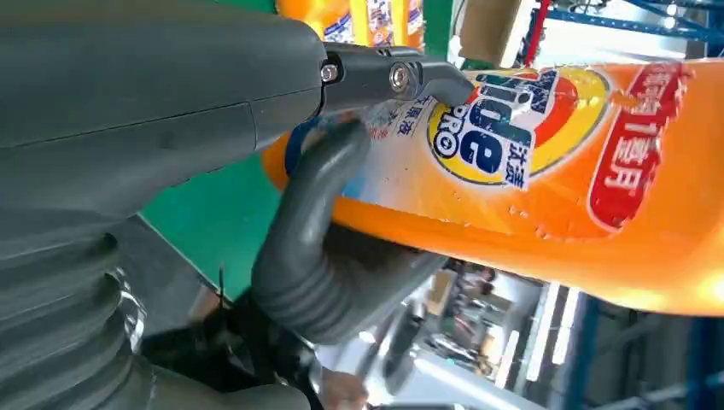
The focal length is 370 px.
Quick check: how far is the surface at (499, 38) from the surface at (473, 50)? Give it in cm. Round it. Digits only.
7
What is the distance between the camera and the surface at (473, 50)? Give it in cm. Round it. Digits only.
99
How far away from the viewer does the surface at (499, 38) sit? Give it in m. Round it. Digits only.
0.93
